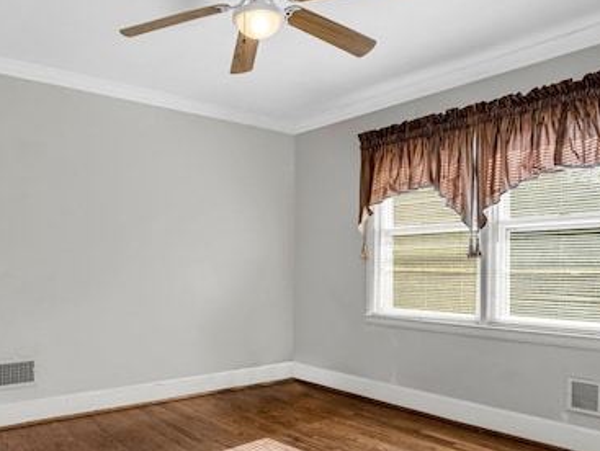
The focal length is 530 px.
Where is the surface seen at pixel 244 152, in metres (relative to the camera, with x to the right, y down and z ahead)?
(-0.55, -0.68, 5.13)

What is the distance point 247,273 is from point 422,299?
1652 mm

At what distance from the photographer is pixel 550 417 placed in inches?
136

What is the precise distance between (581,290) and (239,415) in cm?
254

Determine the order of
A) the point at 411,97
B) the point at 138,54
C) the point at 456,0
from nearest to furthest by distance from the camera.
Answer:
1. the point at 456,0
2. the point at 138,54
3. the point at 411,97

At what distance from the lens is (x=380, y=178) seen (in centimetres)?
459

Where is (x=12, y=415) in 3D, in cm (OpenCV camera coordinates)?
(-207, 137, 356)

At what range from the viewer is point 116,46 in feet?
11.7

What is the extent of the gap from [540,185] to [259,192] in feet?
8.19

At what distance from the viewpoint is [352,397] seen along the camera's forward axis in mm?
4638

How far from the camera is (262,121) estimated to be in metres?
5.26

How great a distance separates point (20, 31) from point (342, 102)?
2.65m

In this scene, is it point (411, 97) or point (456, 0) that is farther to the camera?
point (411, 97)

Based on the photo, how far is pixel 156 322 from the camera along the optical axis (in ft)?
14.4

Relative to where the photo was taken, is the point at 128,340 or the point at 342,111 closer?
the point at 128,340

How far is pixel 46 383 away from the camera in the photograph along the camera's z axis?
147 inches

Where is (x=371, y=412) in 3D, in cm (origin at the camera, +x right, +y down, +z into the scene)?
(57, 151, 420)

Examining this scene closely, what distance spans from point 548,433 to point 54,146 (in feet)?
13.0

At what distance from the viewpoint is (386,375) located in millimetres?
4466

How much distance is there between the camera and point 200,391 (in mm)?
4609

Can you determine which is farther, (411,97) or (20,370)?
(411,97)

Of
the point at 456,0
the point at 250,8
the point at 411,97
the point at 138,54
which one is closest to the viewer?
the point at 250,8

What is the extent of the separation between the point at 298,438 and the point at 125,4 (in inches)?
115
